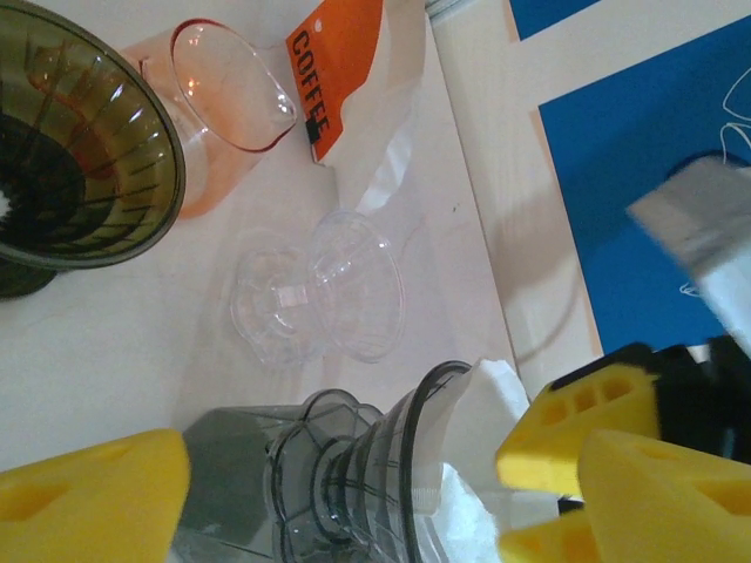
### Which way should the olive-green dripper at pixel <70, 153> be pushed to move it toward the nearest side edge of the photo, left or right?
left

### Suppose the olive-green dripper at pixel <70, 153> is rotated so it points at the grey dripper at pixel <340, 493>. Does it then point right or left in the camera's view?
right

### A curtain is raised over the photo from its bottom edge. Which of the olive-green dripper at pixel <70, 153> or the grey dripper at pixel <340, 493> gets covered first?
the grey dripper

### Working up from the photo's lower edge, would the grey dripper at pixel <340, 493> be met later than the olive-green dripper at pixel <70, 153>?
no

